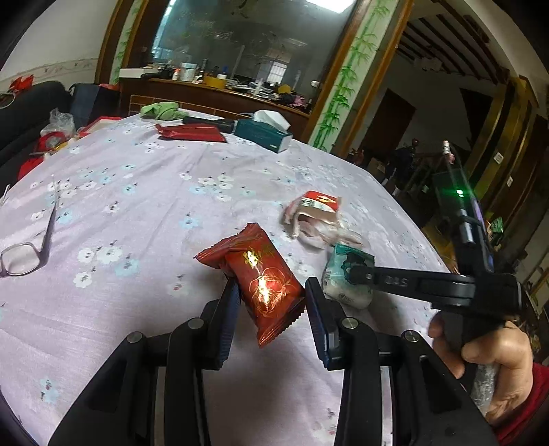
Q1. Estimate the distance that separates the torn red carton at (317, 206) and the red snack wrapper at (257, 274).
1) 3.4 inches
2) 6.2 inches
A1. 2) 6.2 inches

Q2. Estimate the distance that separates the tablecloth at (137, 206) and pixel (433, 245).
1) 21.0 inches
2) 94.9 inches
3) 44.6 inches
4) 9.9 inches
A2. 2) 94.9 inches

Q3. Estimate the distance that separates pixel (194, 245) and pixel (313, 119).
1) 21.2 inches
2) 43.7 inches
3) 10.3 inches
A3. 2) 43.7 inches

